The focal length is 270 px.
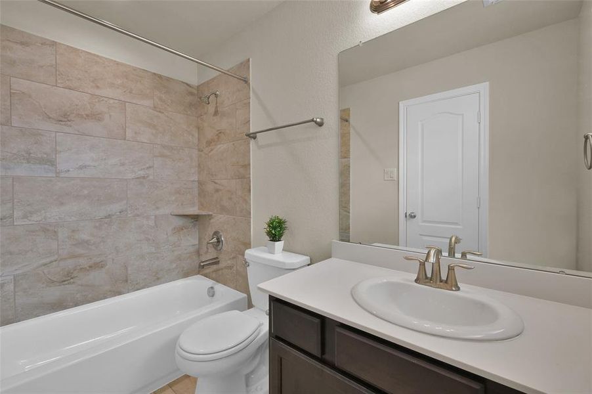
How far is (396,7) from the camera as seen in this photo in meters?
1.32

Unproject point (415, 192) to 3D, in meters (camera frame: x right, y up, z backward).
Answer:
(0.56, 0.02, -1.25)

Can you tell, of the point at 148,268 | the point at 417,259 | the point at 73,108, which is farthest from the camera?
the point at 148,268

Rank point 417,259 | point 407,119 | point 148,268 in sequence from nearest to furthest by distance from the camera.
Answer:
point 417,259
point 407,119
point 148,268

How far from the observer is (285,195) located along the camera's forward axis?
6.07 feet

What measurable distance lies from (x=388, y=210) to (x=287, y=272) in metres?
0.67

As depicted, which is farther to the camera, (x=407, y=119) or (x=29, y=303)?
(x=29, y=303)

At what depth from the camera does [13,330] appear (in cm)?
158

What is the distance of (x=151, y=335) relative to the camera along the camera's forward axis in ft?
5.20

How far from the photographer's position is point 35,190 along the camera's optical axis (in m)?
1.79

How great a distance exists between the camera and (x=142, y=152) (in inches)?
89.4

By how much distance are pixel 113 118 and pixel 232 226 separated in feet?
4.14

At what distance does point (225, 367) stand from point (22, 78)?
218 cm

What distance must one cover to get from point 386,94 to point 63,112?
217 centimetres

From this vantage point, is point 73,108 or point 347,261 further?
point 73,108

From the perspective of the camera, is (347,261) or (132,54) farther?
(132,54)

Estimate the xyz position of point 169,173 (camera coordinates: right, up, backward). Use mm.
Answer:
(-1159, 220, -2451)

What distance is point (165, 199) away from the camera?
2428mm

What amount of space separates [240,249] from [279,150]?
89cm

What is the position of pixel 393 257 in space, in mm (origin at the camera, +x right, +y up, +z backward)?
(472, -294, -1295)

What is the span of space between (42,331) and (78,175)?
40.9 inches

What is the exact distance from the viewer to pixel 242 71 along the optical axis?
2129 millimetres

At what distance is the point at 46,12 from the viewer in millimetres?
1799
